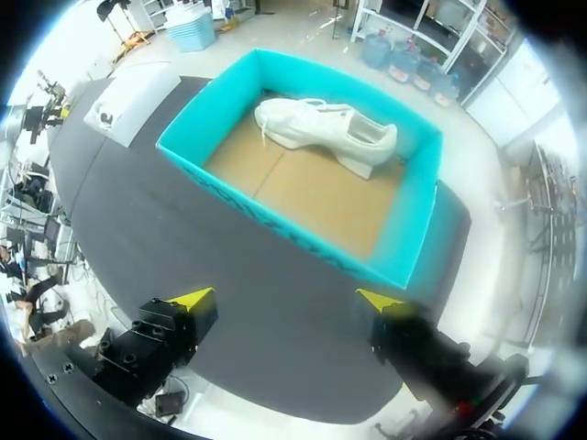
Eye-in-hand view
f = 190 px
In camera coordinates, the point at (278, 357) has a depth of 32.3 cm.
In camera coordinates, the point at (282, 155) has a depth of 38.4 cm.
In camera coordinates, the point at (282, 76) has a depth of 33.0 cm.
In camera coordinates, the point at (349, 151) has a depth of 32.2 cm.
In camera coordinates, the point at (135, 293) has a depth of 34.4 cm.
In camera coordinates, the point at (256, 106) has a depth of 40.5 cm.
